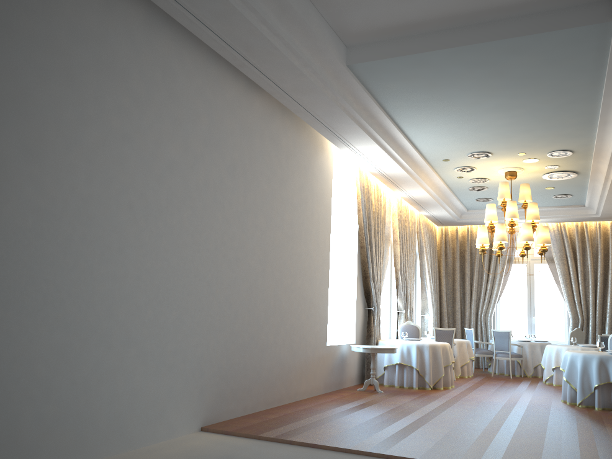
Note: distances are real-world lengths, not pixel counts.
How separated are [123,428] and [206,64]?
392 centimetres

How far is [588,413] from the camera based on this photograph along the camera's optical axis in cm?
799

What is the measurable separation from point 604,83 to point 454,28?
2.27 m

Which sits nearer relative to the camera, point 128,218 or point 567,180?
point 128,218

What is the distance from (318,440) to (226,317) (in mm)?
1772

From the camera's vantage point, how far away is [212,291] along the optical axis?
245 inches

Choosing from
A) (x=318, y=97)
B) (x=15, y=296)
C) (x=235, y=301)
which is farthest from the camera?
(x=318, y=97)

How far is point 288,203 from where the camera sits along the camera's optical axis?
8003 millimetres

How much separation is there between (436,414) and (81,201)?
211 inches

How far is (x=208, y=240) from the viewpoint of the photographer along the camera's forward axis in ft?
20.3

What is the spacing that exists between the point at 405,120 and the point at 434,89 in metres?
1.21

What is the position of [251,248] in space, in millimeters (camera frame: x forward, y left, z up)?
(7012, 700, -241)

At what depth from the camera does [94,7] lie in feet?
15.6

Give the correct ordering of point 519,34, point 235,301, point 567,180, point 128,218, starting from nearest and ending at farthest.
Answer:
1. point 128,218
2. point 519,34
3. point 235,301
4. point 567,180

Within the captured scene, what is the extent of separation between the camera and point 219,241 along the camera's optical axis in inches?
251

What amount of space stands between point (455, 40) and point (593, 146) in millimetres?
4571

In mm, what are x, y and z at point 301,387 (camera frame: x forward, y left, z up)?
(8204, 70, -2368)

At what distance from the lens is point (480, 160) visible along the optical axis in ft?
34.6

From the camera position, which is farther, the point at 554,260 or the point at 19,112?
the point at 554,260

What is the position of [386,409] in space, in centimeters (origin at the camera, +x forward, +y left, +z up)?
(766, -112, -251)

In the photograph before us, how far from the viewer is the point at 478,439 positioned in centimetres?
589

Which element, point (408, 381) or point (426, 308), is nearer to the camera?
point (408, 381)

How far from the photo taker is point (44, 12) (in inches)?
169
